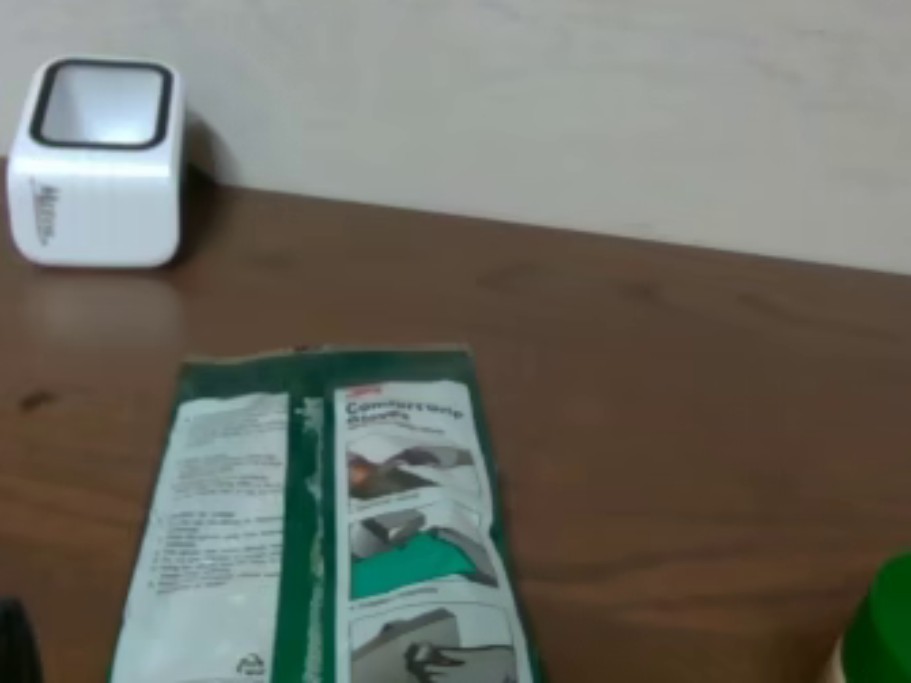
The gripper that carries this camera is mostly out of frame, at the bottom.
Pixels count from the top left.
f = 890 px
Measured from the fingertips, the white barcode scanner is 18 inches away.
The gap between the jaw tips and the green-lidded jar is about 7 inches.
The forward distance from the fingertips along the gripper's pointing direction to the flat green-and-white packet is 6 inches.
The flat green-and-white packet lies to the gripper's left.
